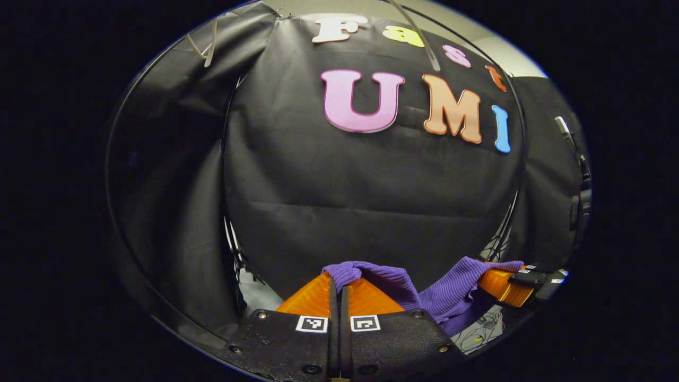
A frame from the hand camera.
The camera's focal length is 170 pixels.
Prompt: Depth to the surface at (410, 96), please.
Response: 479mm.

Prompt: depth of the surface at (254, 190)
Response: 489mm from the camera.

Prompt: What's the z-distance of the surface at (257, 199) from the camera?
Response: Roughly 494mm.

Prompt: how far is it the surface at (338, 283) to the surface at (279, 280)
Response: Roughly 670mm.

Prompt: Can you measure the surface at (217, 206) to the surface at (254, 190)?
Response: About 157mm, straight-line.

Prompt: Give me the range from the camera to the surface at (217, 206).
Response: 461mm or so.

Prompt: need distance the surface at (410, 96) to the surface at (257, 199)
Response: Looks like 667mm.

